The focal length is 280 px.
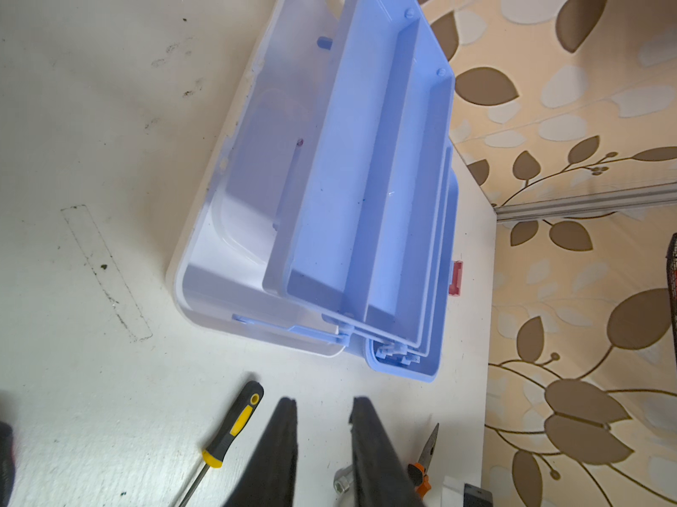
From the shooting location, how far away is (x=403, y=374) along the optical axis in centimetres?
29.5

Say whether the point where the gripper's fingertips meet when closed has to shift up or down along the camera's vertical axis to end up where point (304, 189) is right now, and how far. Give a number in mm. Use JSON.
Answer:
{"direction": "up", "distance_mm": 78}

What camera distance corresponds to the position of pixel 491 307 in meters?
0.750

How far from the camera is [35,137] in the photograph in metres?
0.152

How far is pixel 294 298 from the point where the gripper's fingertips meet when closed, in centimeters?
4.5

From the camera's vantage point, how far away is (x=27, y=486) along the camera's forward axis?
145mm

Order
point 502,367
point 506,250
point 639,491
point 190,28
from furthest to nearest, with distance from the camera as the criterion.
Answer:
1. point 506,250
2. point 502,367
3. point 639,491
4. point 190,28

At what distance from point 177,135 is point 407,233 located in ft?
0.624

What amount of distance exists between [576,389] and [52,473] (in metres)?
0.867

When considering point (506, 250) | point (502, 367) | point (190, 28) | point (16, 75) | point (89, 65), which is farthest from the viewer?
point (506, 250)

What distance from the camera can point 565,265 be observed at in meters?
0.739

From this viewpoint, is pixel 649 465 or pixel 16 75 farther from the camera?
pixel 649 465

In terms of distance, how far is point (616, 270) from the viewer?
677mm

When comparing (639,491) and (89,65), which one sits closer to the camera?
(89,65)

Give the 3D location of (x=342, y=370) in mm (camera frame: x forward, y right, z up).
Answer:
(332, 4, -128)

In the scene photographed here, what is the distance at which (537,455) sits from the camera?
65.7 centimetres

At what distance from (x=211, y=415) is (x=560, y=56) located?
636 mm

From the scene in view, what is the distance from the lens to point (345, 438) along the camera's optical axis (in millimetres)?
330

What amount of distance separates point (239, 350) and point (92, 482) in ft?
0.364

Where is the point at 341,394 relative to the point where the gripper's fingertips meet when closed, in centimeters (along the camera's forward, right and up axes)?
(23.4, 0.8, -10.2)

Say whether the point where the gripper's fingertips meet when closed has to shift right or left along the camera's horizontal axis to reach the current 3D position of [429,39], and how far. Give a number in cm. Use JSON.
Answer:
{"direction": "right", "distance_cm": 7.8}

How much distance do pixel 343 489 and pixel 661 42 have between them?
2.239 feet

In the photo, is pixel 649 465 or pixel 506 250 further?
pixel 506 250

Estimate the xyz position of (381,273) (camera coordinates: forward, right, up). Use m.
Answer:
(0.204, 0.030, -0.013)

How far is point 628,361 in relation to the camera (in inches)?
24.37

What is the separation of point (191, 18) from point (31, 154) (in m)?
0.151

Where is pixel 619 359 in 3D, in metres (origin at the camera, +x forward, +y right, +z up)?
(0.628, 0.594, -0.210)
